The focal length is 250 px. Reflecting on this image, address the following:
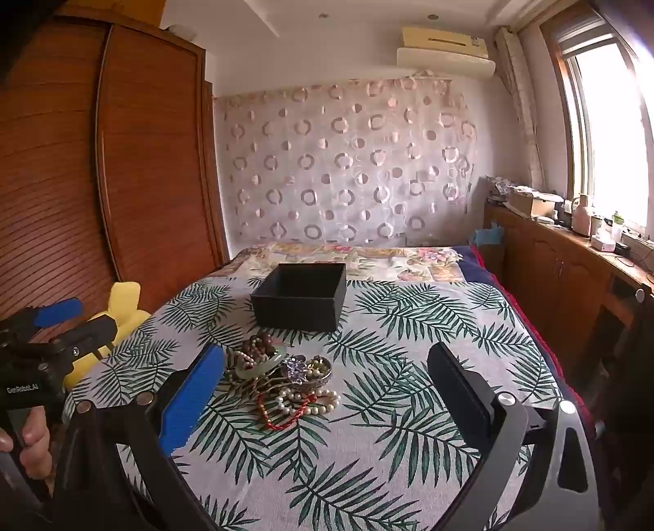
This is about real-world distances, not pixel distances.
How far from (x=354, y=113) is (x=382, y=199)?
0.811m

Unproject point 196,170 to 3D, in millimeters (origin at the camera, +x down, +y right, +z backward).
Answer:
(-591, -732, -1197)

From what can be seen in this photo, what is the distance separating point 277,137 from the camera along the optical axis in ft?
6.546

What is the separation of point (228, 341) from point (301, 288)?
0.172 metres

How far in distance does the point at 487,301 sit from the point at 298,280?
353 mm

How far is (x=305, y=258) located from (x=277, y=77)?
1773 millimetres

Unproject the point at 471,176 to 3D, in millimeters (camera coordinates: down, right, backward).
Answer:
(-872, 1285, -1826)

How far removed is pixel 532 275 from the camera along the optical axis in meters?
1.214

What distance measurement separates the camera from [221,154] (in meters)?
2.120

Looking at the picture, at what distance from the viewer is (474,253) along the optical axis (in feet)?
4.421

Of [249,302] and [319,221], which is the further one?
[319,221]

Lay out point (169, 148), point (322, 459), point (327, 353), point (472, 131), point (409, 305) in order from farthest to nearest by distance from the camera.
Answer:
point (472, 131), point (169, 148), point (409, 305), point (327, 353), point (322, 459)

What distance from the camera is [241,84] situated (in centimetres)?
180.1

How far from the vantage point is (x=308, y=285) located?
1.531 ft

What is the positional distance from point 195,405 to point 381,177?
7.189 feet

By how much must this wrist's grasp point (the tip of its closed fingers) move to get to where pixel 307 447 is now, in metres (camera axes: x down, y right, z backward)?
(0.125, -0.018, -0.067)

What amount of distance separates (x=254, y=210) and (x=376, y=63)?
1.813 m

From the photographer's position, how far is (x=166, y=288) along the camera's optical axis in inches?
40.79

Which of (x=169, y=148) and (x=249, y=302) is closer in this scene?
(x=249, y=302)

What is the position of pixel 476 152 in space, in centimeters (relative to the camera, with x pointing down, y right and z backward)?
(-108.5, 132.4, -173.4)

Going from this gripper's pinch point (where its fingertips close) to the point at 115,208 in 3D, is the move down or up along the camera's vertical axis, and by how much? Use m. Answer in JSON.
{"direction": "up", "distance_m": 0.297}

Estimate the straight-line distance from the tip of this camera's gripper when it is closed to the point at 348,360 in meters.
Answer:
0.192

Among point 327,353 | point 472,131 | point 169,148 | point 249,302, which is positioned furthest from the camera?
point 472,131

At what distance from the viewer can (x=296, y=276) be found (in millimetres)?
468

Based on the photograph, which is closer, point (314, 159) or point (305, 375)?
point (305, 375)

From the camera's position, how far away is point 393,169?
195.9 centimetres

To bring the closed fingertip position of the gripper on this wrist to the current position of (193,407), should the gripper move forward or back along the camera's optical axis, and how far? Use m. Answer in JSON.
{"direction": "back", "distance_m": 0.053}
